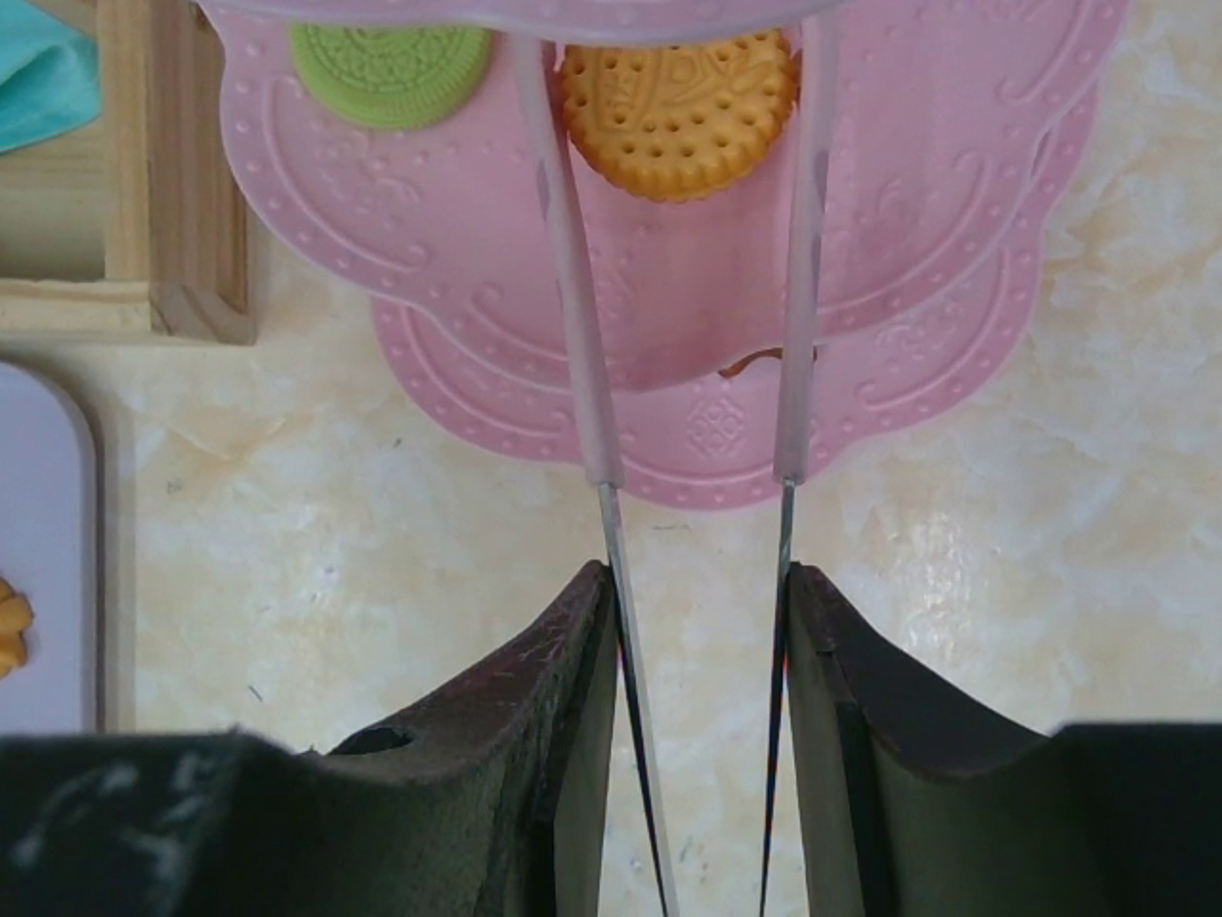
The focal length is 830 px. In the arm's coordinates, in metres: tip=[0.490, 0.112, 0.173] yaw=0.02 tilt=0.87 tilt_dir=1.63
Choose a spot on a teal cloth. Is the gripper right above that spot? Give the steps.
Teal cloth: at (10, 65)
Spot straight below the gripper: (735, 519)
Gap right in the image ~ -0.244 m
Gap up in the image ~ 0.152 m
Image right, in the arm's axes = (cos(yaw), sin(yaw)) = (cos(0.02), sin(0.02)) = (1.000, 0.020)
Image up, in the arm's axes = (-sin(yaw), cos(yaw)) = (-0.020, 1.000)
Move = gap right * image right + gap up * image up = -0.244 * (1.000, 0.020) + 0.152 * (-0.020, 1.000) = (-0.247, 0.147) m
Goal = tip + move = (0.490, 0.112) + (-0.247, 0.147) = (0.243, 0.259) m
Distance to move = sqrt((-0.247)**2 + 0.147**2) = 0.287 m
Lined up (within 0.02 m)? 0.287 >= 0.02, so no
